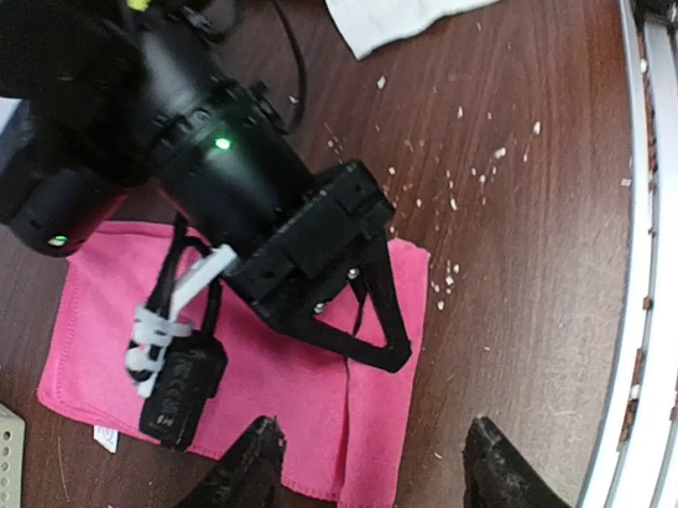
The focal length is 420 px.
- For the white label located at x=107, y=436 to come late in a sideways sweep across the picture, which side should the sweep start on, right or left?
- right
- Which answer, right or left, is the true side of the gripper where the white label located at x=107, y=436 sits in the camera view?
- left
